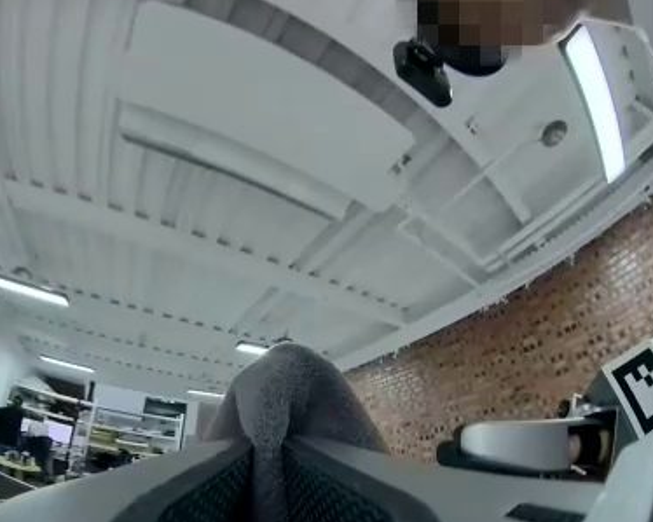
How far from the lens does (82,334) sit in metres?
3.237

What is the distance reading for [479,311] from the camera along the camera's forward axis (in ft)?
9.450

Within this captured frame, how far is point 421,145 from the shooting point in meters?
1.819

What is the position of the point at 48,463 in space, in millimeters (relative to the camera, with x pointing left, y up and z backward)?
(4032, -2936, -1778)

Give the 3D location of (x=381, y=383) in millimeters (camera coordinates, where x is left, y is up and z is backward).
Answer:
(-815, -1665, -3437)

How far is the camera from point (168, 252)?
2025 millimetres

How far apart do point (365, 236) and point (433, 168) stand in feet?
2.671

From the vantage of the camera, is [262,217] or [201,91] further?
[262,217]

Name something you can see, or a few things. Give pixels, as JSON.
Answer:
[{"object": "cloth", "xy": [285, 405]}]

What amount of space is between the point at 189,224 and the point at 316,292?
4.743ft

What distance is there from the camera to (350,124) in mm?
1329

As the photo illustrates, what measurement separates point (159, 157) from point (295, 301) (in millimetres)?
2175

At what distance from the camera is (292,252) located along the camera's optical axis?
2.517 metres

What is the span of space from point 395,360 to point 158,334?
368.3 centimetres

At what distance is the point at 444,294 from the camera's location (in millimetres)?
3360

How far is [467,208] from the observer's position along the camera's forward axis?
90.34 inches

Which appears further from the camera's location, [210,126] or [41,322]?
[41,322]

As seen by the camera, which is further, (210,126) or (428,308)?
(428,308)
